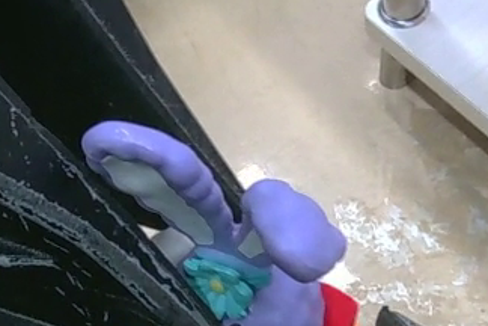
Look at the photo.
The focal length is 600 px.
(1) Tapping the shelf leg at (404, 6) on its right side as the camera sees it: will that move the shelf leg at (404, 6) away from the purple bunny toy at (256, 270)?
Solution: no
(2) In the horizontal range covered by the shelf leg at (404, 6) and the purple bunny toy at (256, 270), is the purple bunny toy at (256, 270) at the right or left end?
Solution: left
(3) A robot ignoring depth compares the image sizes of the purple bunny toy at (256, 270) and the shelf leg at (404, 6). Would it underestimate or overestimate the true size of the purple bunny toy at (256, 270) relative to the shelf leg at (404, 6)?
Solution: overestimate
(4) Suppose someone stood far beyond both objects, looking straight back toward the camera. Which would be farther from them, the shelf leg at (404, 6) or the purple bunny toy at (256, 270)?
Solution: the purple bunny toy
